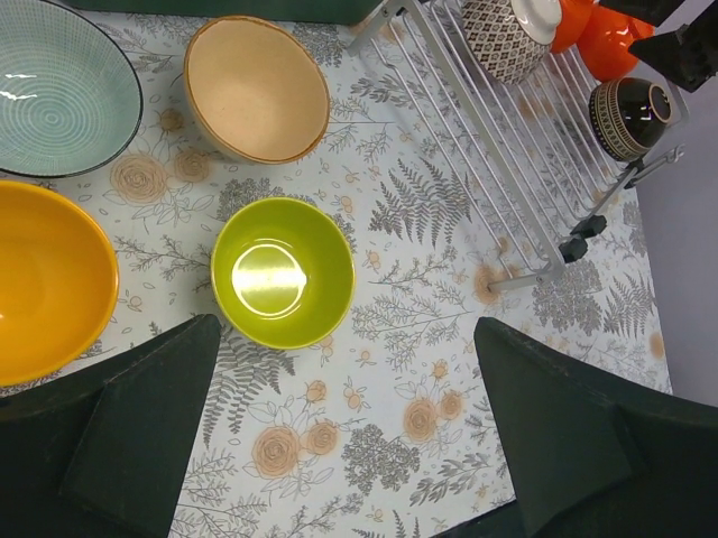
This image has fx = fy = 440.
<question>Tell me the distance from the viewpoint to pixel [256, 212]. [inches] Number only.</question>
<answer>12.9</answer>
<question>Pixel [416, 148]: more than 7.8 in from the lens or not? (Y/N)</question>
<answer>Y</answer>
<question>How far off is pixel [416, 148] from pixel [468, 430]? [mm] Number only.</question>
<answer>302</answer>
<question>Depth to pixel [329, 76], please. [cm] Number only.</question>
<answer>43.0</answer>
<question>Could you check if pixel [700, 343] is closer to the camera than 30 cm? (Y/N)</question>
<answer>N</answer>
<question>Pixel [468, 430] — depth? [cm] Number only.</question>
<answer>45.3</answer>
